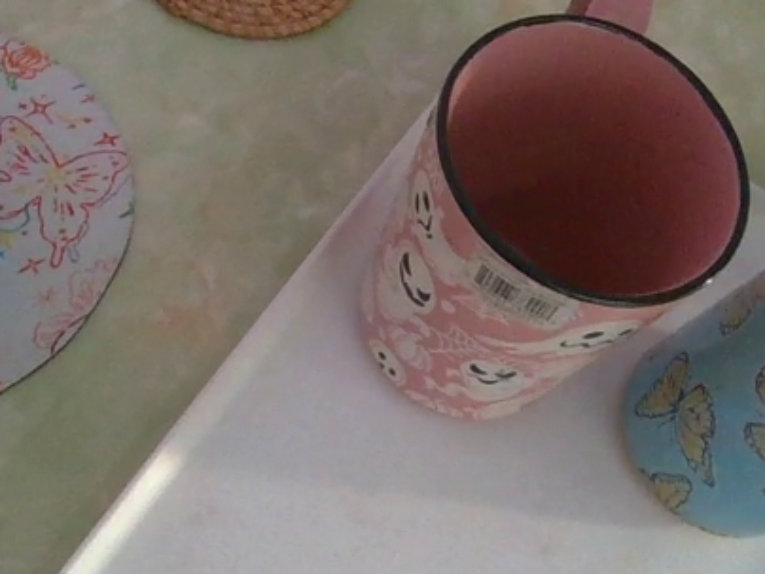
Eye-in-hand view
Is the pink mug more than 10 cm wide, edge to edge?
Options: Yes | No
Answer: No
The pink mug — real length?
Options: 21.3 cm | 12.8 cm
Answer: 12.8 cm
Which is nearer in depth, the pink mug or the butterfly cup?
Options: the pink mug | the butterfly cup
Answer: the pink mug
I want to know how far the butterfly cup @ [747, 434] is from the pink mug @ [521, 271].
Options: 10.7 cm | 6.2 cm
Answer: 10.7 cm
